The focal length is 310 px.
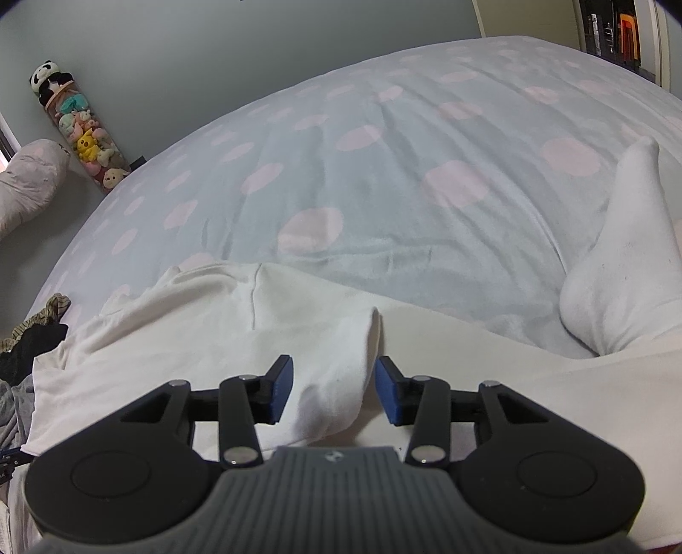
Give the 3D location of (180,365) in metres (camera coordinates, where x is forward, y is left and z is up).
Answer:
(0.240, 0.129, -0.067)

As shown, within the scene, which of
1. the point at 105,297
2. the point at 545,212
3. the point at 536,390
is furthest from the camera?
the point at 105,297

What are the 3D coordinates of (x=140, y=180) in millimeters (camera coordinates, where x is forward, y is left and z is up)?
(794, 586, 319)

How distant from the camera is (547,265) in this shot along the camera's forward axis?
18.8 centimetres

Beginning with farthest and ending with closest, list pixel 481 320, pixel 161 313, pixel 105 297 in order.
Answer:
pixel 105 297 → pixel 161 313 → pixel 481 320

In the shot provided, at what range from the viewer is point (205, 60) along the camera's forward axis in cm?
131.7

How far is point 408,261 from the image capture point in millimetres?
237

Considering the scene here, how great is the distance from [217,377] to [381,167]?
0.271m

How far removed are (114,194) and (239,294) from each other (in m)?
1.027

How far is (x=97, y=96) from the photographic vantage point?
4.337ft

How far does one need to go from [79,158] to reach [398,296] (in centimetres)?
228.7

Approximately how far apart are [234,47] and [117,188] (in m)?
0.992

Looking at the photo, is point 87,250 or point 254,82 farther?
point 254,82

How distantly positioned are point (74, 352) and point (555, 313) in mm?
535

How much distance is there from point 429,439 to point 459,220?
218 millimetres

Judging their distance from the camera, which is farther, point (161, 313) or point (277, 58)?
point (277, 58)

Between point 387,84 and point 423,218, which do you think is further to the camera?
point 387,84

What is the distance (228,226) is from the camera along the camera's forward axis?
1.220 ft

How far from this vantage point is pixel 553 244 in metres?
0.195

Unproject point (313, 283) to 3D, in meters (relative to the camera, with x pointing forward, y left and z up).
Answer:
(0.252, 0.017, 0.002)

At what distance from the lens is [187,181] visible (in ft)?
1.843

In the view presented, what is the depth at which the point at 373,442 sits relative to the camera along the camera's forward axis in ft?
0.513

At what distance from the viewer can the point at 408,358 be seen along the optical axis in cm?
18.5
